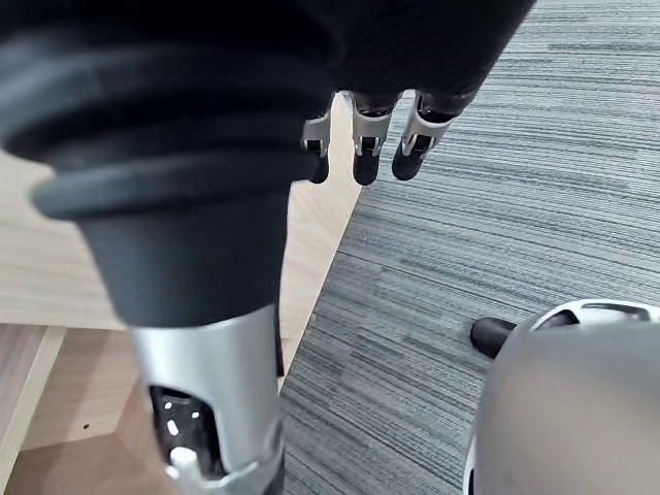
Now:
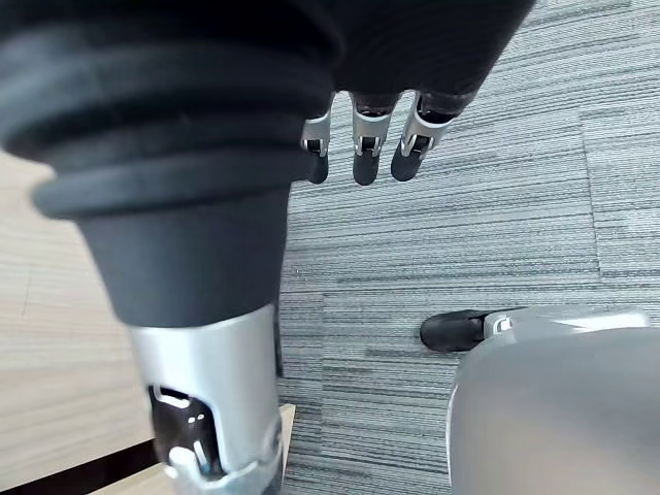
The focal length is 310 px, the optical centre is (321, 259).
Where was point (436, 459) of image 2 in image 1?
[435, 460]
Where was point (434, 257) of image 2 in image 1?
[512, 271]
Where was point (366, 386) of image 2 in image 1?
[392, 367]
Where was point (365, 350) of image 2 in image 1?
[404, 335]
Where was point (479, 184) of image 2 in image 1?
[596, 211]
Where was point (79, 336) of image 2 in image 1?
hidden
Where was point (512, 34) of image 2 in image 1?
on the gripper
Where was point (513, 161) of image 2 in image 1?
[646, 198]
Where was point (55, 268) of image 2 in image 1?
hidden
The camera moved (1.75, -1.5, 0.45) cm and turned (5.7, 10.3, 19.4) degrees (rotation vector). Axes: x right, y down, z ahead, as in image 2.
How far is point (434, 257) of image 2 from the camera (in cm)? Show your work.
In image 1: (512, 271)
Lens distortion: small
Without the rotation = (512, 271) rotated by (-5.7, -10.3, -19.4) degrees = (442, 249)
Shift in x = 442 - 434 = 8 px, too small to triangulate
Depth by eye ≈ 57.8 cm
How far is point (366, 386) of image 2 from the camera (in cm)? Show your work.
In image 1: (392, 367)
Lens distortion: small
Without the rotation = (392, 367) rotated by (-5.7, -10.3, -19.4) degrees = (374, 377)
Shift in y = 377 - 386 = -9 px, too small to triangulate
Depth by eye ≈ 57.5 cm
